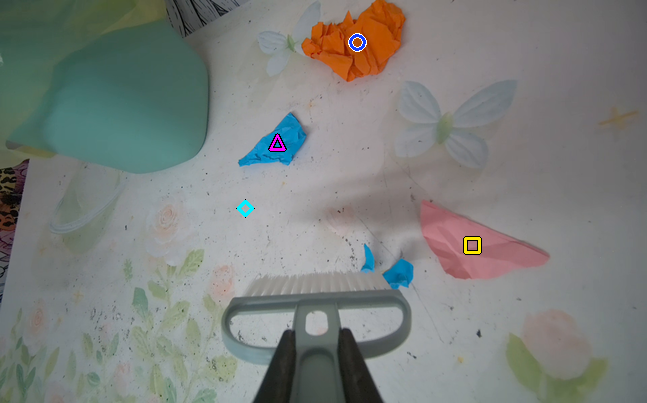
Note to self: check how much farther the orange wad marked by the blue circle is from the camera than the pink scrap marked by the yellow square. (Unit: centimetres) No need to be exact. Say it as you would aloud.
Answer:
six centimetres
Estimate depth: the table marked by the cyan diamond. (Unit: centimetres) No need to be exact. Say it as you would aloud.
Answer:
thirty-one centimetres
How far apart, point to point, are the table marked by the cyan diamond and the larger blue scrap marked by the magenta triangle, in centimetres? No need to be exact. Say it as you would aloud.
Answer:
nine centimetres
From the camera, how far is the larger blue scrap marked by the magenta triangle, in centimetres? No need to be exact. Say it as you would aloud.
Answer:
twenty-nine centimetres
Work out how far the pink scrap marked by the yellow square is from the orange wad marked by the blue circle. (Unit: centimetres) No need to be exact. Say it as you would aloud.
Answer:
twenty-four centimetres
